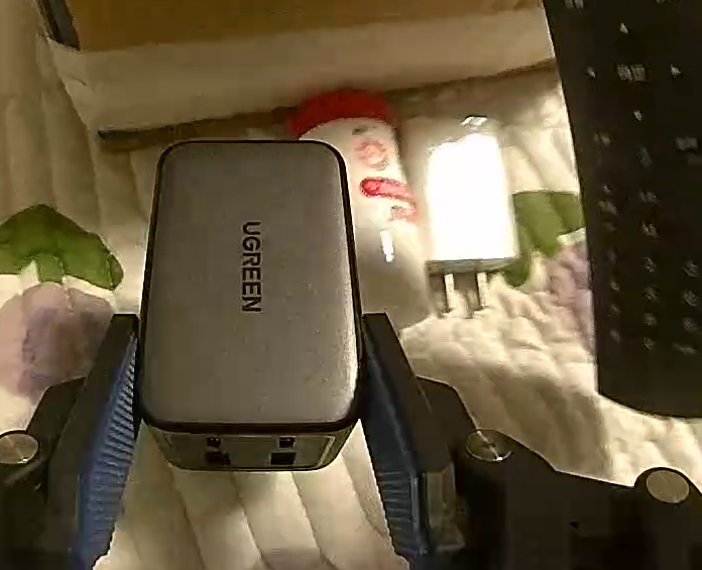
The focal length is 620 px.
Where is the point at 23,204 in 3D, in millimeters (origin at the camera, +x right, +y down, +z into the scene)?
(-107, -24, 182)

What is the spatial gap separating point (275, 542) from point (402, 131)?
137 millimetres

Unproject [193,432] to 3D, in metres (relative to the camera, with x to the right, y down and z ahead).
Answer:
(-0.027, 0.027, 0.105)

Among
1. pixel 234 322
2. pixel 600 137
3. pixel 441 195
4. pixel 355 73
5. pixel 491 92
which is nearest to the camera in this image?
pixel 234 322

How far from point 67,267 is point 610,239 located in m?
0.159

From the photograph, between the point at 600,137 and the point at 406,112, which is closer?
the point at 600,137

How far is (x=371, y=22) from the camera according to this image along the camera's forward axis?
0.158 m

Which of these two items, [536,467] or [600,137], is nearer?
[536,467]

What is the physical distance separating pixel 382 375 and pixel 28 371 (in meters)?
0.109

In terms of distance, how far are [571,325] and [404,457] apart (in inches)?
5.64

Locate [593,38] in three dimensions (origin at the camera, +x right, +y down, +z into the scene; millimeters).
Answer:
(57, -53, 126)

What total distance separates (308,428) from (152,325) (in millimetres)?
33

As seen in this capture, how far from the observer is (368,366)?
114 mm

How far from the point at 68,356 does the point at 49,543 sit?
10.9cm

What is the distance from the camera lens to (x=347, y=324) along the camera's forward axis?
0.115 m

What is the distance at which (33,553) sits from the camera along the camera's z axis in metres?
0.066

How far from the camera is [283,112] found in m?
0.201

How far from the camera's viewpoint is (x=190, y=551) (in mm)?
151

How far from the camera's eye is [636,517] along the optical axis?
0.077m

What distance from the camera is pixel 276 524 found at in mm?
159

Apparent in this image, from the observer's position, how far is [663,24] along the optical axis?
0.371ft

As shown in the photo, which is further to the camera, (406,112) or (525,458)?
(406,112)

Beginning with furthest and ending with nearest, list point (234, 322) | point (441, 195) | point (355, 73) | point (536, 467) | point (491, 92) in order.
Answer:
point (491, 92), point (441, 195), point (355, 73), point (234, 322), point (536, 467)
